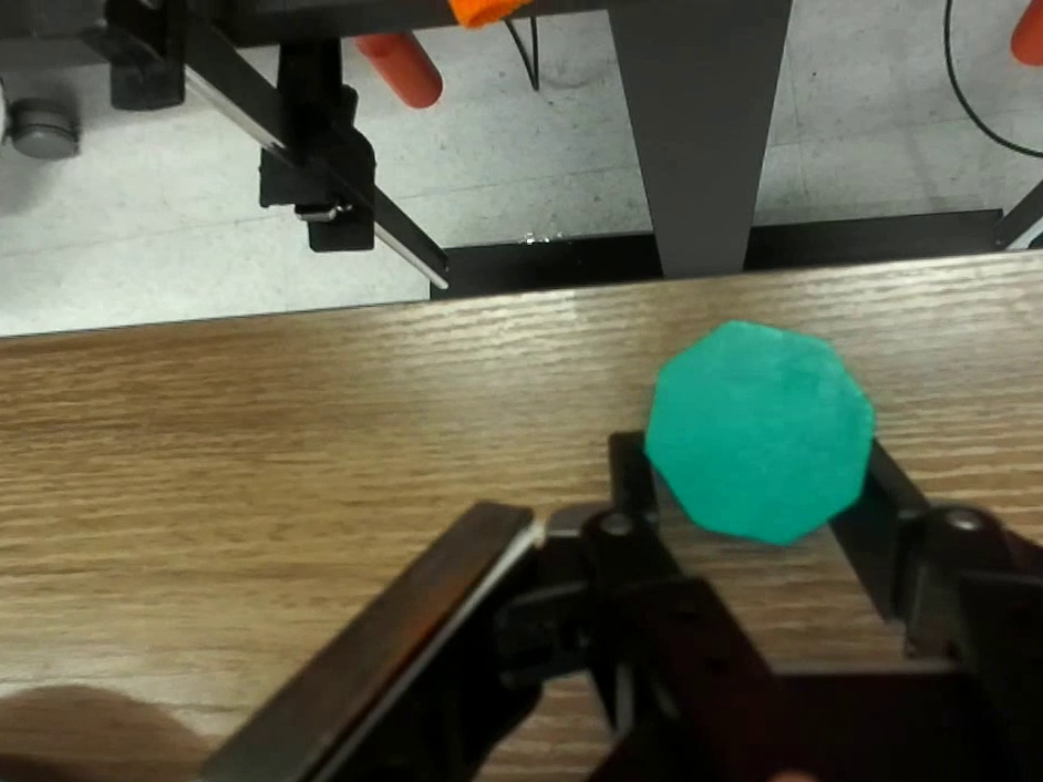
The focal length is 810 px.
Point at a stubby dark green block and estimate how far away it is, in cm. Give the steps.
Location: (761, 430)
Endpoints: (652, 410), (869, 456)
Span in the image = sqrt((869 - 652)**2 + (456 - 410)**2) = 222 px
Physical span ~ 3.9 cm
Distance from the camera = focal length * physical span / span in the image = 810 * 3.9 / 222 = 14.2 cm
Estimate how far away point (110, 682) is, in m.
0.206
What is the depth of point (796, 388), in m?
0.146
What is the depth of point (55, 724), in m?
0.206
